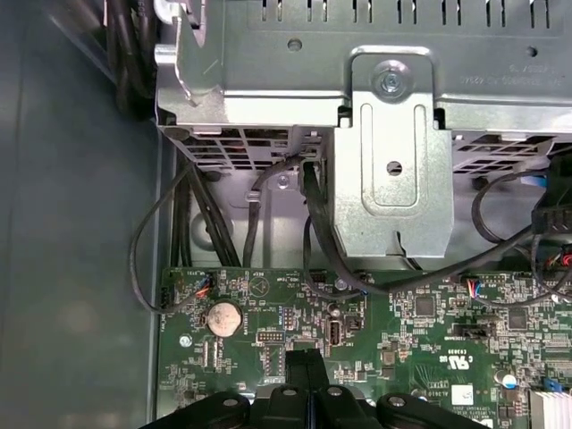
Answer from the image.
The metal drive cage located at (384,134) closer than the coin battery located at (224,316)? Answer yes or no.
Yes

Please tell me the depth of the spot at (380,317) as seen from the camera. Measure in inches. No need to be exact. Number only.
9

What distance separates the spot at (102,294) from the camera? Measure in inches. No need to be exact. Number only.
6

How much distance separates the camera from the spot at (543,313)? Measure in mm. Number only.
219

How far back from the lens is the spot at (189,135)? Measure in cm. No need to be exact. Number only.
16

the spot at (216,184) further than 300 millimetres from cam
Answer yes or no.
No

